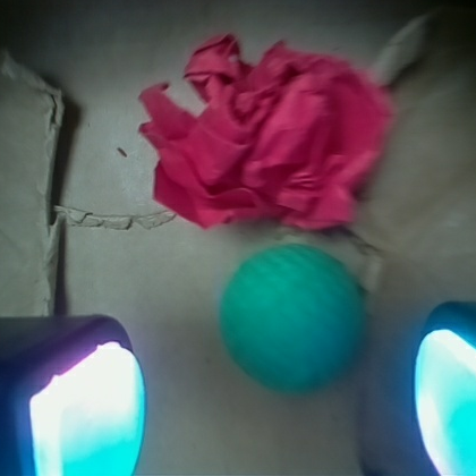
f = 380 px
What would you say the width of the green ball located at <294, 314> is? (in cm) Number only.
3.6

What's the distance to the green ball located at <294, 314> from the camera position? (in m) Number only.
0.087

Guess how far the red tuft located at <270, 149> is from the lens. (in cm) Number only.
8.4

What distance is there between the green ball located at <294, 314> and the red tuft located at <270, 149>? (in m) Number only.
0.039

